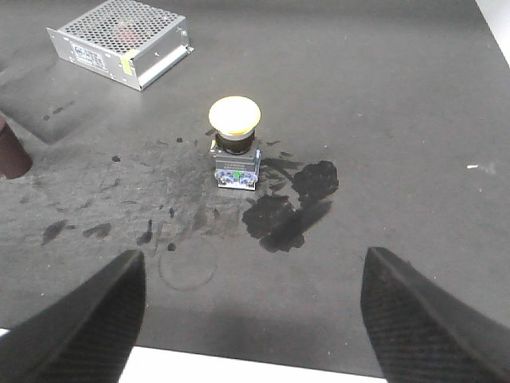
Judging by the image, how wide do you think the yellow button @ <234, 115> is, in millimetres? The yellow button @ <234, 115>: about 38 millimetres.
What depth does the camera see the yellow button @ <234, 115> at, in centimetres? The camera is 29.5 centimetres from the yellow button @ <234, 115>.
